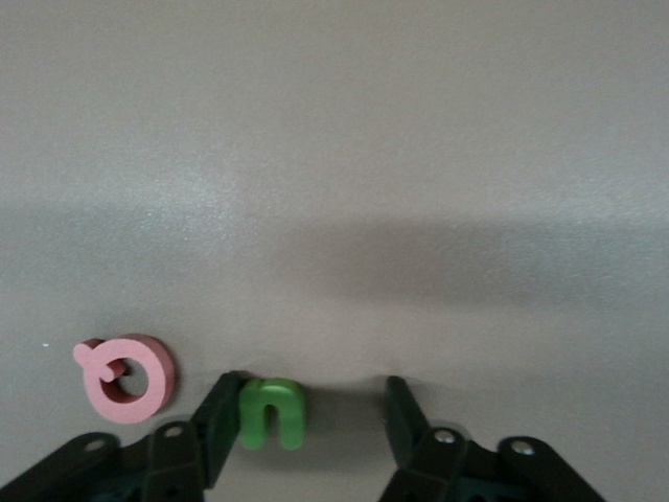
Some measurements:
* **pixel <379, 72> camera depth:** 0.146 m
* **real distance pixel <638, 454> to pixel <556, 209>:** 0.096 m
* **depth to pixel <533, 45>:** 0.142 m
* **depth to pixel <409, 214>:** 0.148 m
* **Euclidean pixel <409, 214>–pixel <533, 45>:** 0.074 m
